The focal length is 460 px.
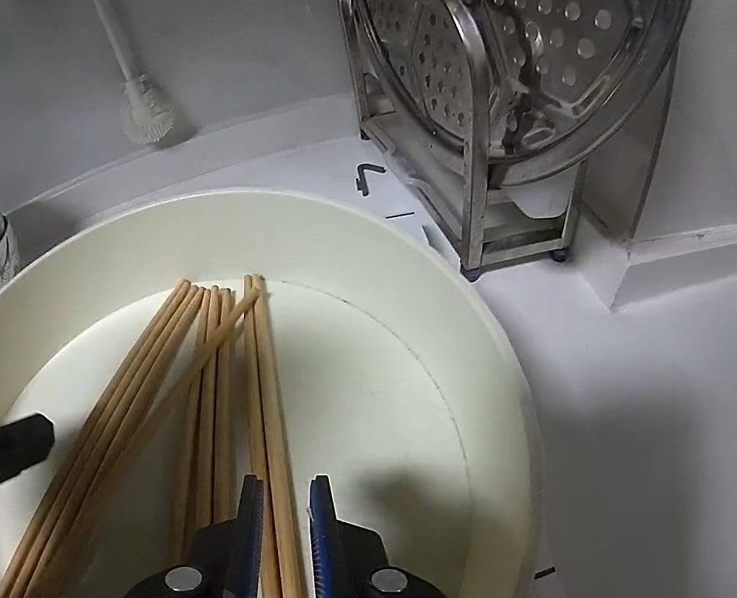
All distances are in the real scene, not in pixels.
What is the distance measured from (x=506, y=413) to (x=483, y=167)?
0.14 meters

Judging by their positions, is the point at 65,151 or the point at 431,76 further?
the point at 65,151

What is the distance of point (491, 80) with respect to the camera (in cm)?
19.3

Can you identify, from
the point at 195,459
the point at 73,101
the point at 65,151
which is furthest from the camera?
the point at 65,151

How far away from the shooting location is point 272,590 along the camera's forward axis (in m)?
0.14

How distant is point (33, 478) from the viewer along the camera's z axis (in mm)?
174

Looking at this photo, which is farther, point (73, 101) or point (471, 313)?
point (73, 101)

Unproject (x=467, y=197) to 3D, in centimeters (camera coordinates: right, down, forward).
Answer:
(5.5, -5.6, 24.1)

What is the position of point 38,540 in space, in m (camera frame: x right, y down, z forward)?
(-0.149, 0.106, 0.145)

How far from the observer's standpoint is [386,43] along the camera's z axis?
30.4 cm

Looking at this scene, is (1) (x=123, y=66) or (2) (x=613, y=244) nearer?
(2) (x=613, y=244)

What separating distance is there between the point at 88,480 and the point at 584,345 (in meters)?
0.27

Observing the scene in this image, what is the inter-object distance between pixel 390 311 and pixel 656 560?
177 millimetres

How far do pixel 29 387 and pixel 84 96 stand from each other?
267mm

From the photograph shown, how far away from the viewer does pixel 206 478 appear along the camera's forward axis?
170mm

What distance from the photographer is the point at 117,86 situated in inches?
12.90

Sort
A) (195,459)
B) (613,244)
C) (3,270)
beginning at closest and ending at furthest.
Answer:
(195,459)
(613,244)
(3,270)

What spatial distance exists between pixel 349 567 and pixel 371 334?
0.484 feet

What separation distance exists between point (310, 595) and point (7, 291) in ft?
0.74

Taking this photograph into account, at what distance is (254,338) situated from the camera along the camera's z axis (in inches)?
8.73

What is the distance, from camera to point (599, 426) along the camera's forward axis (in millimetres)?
205

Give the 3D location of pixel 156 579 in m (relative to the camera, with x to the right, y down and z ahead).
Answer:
(-0.037, 0.049, 0.063)

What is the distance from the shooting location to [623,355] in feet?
0.77
